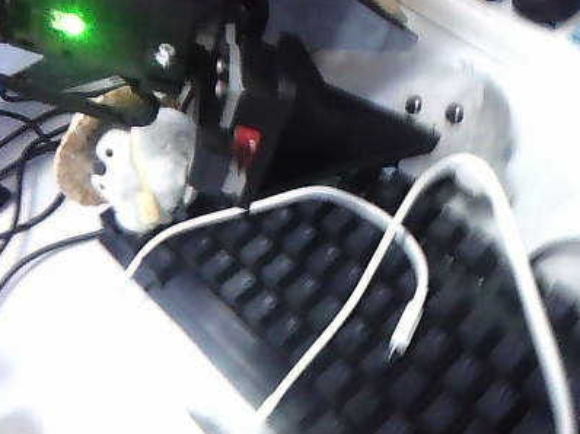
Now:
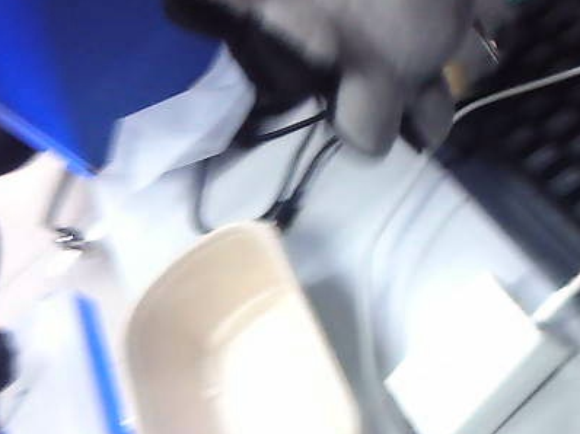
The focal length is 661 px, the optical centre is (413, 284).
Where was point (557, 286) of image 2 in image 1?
[253, 408]
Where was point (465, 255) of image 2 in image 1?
[168, 378]
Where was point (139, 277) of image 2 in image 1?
out of view
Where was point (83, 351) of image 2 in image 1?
out of view
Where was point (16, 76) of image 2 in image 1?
out of view
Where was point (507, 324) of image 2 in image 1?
out of view
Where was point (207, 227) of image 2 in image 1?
out of view
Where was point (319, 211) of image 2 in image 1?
[8, 336]
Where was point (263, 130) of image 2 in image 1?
out of view
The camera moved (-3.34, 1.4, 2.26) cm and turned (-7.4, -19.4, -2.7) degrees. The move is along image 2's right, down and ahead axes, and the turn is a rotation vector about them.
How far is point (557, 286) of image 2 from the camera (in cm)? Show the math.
Match in image 1: (253, 408)
Lens distortion: small
Corrected for the turn = (253, 408) rotated by (7.4, 19.4, 2.7) degrees = (478, 316)
Shift in x = 478 − 557 = -79 px
Pixels from centre = 478 − 413 = 65 px
Depth = (focal length × move right − pixels from centre × move ahead) / shift = (661 × (-3.34) − 65 × 2.26) / (-79) = (-2207.74 − 146.9) / (-79) = -2354.64 / (-79) = 29.8 cm
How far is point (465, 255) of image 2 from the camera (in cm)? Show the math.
Match in image 1: (168, 378)
Lens distortion: small
Corrected for the turn = (168, 378) rotated by (7.4, 19.4, 2.7) degrees = (402, 282)
Shift in x = 402 − 465 = -63 px
Pixels from centre = 402 − 413 = -11 px
Depth = (focal length × move right − pixels from centre × move ahead) / shift = (661 × (-3.34) − (-11) × 2.26) / (-63) = (-2207.74 − (-24.86)) / (-63) = -2182.88 / (-63) = 34.6 cm
